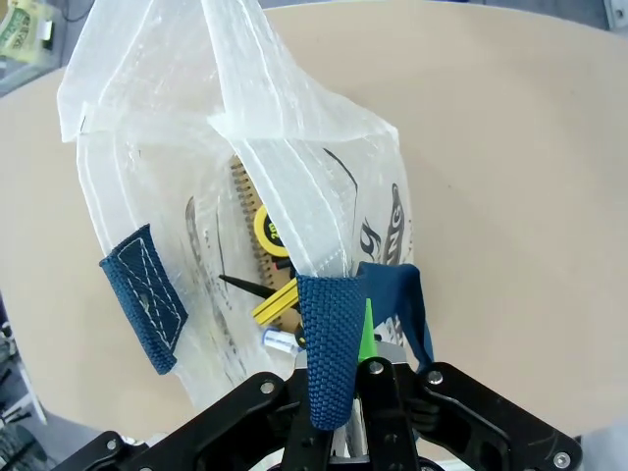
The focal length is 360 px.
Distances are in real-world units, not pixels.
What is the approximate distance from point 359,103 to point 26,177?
530 mm

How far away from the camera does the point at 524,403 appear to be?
1.185 ft

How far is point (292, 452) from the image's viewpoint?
0.07 meters

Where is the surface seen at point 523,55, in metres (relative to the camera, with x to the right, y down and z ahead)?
(0.235, -0.209, 0.303)

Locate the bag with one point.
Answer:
[196, 147]

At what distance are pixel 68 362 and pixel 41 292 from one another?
12.7cm

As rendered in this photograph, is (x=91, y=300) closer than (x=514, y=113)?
No

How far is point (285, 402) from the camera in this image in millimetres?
95

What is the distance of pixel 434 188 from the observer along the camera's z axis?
35.1cm

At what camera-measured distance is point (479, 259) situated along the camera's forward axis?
352mm

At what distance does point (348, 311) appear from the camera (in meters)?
0.09

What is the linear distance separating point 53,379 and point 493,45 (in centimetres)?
84.7

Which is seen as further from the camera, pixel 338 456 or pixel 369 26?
pixel 369 26

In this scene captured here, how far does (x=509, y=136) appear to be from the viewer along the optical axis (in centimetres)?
32.4

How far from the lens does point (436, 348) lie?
37.8 cm

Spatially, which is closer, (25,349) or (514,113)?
(514,113)

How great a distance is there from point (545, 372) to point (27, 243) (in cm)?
78.9

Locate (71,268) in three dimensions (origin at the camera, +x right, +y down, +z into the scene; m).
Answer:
(-0.363, 0.034, 0.464)
